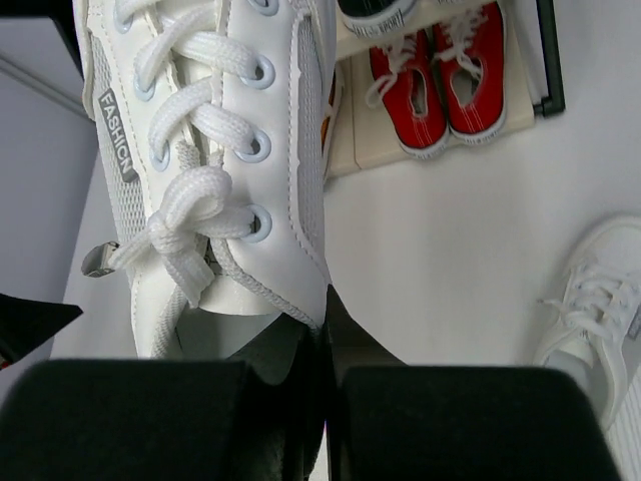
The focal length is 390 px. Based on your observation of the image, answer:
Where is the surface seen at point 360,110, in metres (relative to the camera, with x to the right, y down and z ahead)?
(0.053, -0.180, 0.547)

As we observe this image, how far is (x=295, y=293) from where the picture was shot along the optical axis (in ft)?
0.33

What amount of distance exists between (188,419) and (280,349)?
0.05 m

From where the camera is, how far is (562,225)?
0.42 meters

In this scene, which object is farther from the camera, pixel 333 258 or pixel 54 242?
pixel 54 242

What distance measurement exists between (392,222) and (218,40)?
0.43 metres

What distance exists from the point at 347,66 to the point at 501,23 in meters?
0.21

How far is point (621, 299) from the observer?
329 mm

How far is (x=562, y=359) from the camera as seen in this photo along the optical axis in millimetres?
359

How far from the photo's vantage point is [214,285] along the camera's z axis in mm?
103

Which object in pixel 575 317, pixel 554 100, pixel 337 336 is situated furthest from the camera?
pixel 554 100

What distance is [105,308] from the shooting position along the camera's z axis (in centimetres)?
72.2

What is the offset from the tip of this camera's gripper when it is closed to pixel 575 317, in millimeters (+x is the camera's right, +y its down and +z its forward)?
(213, 46, 172)

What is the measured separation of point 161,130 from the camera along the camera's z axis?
9.4 centimetres

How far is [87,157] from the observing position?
3.133 ft

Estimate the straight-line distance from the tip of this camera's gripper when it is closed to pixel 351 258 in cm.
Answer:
37.7

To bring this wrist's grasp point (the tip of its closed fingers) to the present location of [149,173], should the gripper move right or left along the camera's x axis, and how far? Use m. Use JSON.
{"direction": "left", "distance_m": 0.041}

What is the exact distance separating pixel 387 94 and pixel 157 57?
42.9 cm

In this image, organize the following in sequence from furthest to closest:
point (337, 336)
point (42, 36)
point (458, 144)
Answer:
1. point (42, 36)
2. point (458, 144)
3. point (337, 336)

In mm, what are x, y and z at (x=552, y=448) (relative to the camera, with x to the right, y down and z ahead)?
(17, 16, 29)

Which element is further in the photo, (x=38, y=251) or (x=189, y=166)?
(x=38, y=251)

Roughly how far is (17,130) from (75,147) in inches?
4.80

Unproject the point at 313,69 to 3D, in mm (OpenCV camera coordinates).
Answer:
(-2, -51, 118)

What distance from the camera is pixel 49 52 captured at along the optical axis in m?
0.79

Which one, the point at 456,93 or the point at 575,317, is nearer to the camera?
the point at 575,317

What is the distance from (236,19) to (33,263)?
3.065 ft

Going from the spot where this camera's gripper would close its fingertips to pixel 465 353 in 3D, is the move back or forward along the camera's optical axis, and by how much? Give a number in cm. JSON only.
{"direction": "forward", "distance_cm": 28.2}
